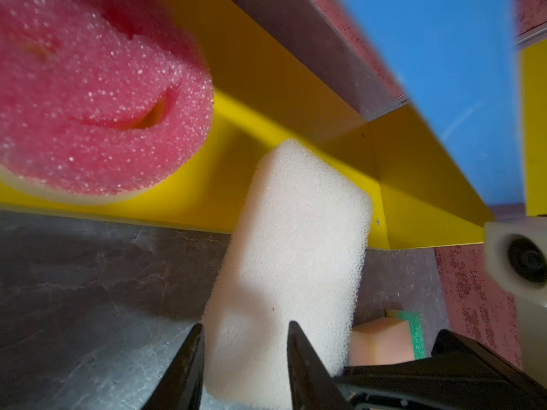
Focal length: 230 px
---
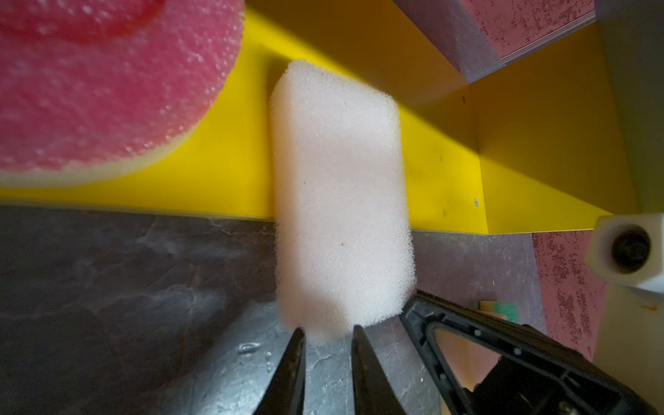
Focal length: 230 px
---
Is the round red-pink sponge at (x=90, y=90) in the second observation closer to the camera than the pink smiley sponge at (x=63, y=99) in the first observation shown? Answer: Yes
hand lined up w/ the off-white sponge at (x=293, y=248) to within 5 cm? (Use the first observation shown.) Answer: Yes
